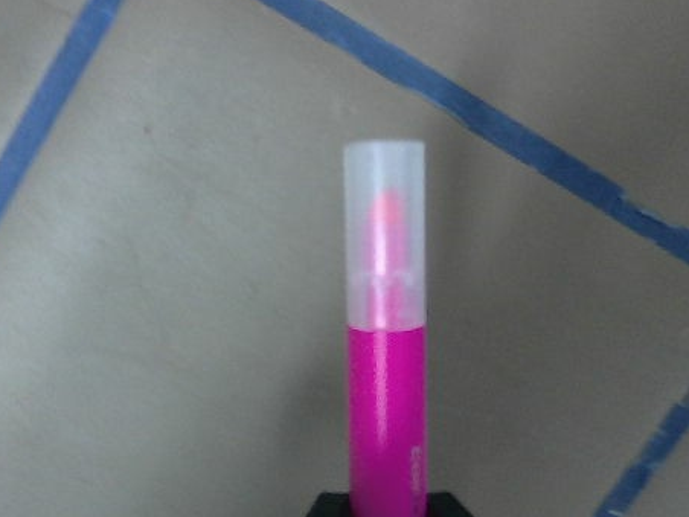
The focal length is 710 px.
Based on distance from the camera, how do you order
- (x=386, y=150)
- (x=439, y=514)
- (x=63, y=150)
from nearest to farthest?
(x=439, y=514) < (x=386, y=150) < (x=63, y=150)

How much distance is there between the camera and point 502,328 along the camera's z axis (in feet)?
0.795

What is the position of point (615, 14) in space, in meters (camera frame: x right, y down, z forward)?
(0.086, -0.078, 0.229)

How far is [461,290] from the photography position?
240 millimetres

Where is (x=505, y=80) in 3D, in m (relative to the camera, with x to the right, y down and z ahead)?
(0.052, -0.057, 0.230)

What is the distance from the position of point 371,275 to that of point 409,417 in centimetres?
3.2

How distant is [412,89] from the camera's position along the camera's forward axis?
0.754 ft

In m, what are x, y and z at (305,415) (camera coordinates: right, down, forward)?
(-0.014, 0.055, 0.245)

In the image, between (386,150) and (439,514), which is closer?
(439,514)

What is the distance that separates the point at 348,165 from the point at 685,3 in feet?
0.439

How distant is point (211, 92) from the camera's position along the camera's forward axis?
0.227 meters

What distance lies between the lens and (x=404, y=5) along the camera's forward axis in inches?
8.89

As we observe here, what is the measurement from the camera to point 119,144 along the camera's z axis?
0.229 m

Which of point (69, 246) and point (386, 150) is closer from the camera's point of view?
point (386, 150)

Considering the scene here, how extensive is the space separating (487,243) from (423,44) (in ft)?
0.222

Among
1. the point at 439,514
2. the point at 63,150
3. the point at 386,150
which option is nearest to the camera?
the point at 439,514

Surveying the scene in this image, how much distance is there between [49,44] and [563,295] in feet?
0.612

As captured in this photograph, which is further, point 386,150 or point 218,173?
point 218,173

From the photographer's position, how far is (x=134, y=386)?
0.241m

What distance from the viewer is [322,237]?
23.6 centimetres

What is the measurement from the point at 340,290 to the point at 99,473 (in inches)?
4.21

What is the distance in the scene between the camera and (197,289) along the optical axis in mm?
237

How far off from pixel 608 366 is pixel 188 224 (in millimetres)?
152
